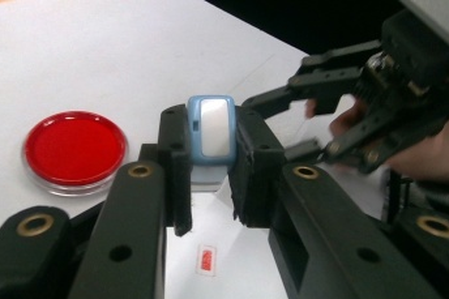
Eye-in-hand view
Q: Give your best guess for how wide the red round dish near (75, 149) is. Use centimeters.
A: About 7 cm, judging by the image.
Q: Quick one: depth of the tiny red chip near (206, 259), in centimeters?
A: Roughly 20 cm from the viewpoint.
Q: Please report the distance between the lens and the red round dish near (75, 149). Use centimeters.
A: Maybe 22 cm.
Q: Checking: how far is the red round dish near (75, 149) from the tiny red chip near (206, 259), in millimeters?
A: My estimate is 130 mm.
